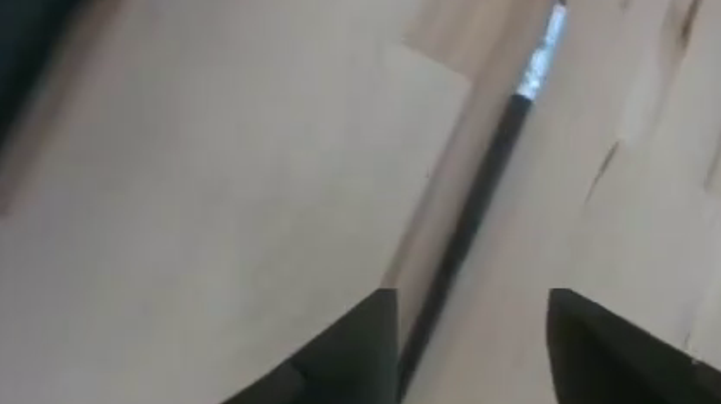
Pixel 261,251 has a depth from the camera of 5.7 inches.
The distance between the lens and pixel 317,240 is 5.8 inches.
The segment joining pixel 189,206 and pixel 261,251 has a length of 0.8 inches.
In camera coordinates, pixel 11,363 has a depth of 5.5 inches.
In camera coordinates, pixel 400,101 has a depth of 5.9 inches.
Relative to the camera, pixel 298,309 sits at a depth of 5.7 inches.
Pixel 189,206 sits 5.7 inches from the camera.
